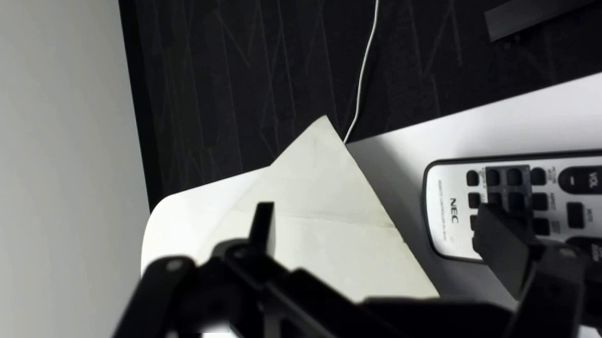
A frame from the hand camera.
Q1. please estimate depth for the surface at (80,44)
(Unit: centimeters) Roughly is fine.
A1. About 205 cm.

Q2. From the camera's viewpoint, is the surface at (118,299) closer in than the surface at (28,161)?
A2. No.

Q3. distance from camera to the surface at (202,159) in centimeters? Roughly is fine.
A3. About 181 cm.

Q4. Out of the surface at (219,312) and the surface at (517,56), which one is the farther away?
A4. The surface at (517,56).

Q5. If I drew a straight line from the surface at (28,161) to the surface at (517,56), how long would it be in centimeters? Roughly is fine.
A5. About 206 cm.

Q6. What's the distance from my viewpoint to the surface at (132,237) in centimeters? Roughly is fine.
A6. About 218 cm.

